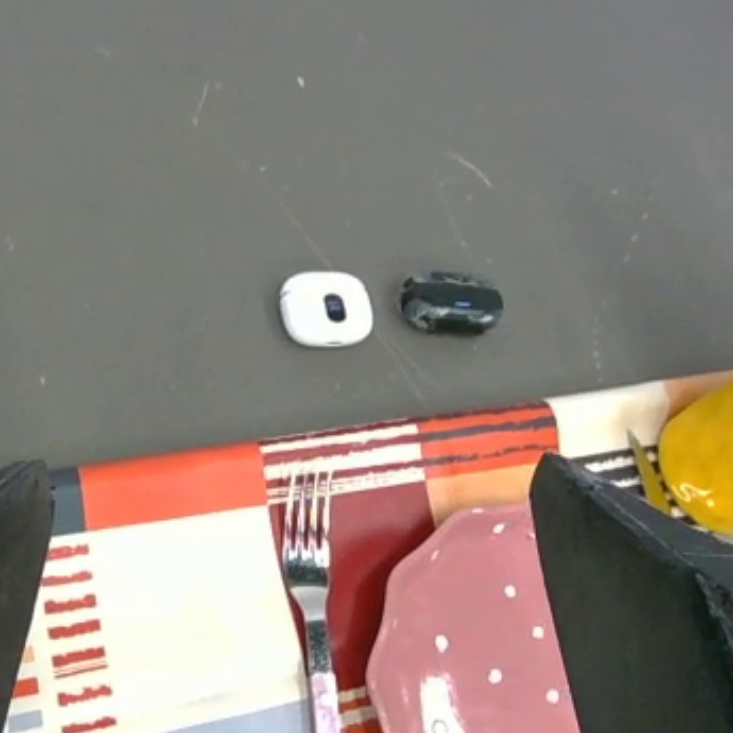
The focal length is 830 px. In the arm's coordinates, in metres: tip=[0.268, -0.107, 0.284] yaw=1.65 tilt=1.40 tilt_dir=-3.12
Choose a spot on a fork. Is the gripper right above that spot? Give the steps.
Fork: at (307, 508)
Going straight down, the gripper lands at: (129, 700)
Gap right in the image ~ 0.082 m
Gap up in the image ~ 0.097 m
Image right, in the arm's axes = (cos(yaw), sin(yaw)) = (cos(1.65), sin(1.65)) = (-0.079, 0.997)
Image up, in the arm's axes = (-sin(yaw), cos(yaw)) = (-0.997, -0.079)
Move = gap right * image right + gap up * image up = 0.082 * (-0.079, 0.997) + 0.097 * (-0.997, -0.079) = (-0.103, 0.074) m
Goal = tip + move = (0.268, -0.107) + (-0.103, 0.074) = (0.165, -0.033) m
Distance to move = sqrt((-0.103)**2 + 0.074**2) = 0.127 m
Lined up (within 0.02 m)? 0.127 >= 0.02, so no
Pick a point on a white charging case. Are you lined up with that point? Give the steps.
White charging case: at (326, 307)
Going straight down, the gripper lands at: (129, 700)
Gap right in the image ~ 0.088 m
Gap up in the image ~ 0.213 m
Image right, in the arm's axes = (cos(yaw), sin(yaw)) = (cos(1.65), sin(1.65)) = (-0.079, 0.997)
Image up, in the arm's axes = (-sin(yaw), cos(yaw)) = (-0.997, -0.079)
Move = gap right * image right + gap up * image up = 0.088 * (-0.079, 0.997) + 0.213 * (-0.997, -0.079) = (-0.219, 0.071) m
Goal = tip + move = (0.268, -0.107) + (-0.219, 0.071) = (0.049, -0.036) m
Distance to move = sqrt((-0.219)**2 + 0.071**2) = 0.230 m
Lined up (within 0.02 m)? 0.230 >= 0.02, so no
